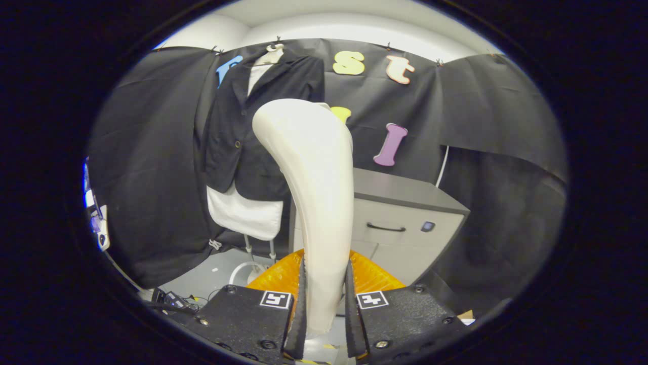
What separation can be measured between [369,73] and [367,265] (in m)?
1.09

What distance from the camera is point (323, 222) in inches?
4.31

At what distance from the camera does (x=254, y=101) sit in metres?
0.42

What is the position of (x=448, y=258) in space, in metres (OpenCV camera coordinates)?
(0.694, 0.455, 0.686)

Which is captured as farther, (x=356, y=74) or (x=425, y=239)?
(x=356, y=74)

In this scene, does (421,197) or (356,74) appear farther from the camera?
(356,74)

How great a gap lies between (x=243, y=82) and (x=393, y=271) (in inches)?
37.48

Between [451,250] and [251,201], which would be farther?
[451,250]

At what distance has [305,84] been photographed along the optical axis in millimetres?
415

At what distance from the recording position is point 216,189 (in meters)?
0.51

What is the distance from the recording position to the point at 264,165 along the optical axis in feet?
1.55

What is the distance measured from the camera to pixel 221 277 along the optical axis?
3.315 feet

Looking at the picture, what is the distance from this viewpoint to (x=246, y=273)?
110.8cm

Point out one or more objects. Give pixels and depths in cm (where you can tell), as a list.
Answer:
- dress form (246,213): 51.5 cm
- jacket (226,129): 44.4 cm
- floor (212,274): 100.2 cm
- garment steamer (312,192)
- thin stand (248,249)

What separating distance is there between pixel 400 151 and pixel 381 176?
0.41m

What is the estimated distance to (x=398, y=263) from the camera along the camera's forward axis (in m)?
0.49

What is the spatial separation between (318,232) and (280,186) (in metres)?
0.40

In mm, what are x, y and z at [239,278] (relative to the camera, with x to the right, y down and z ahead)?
(-732, 842, 1041)
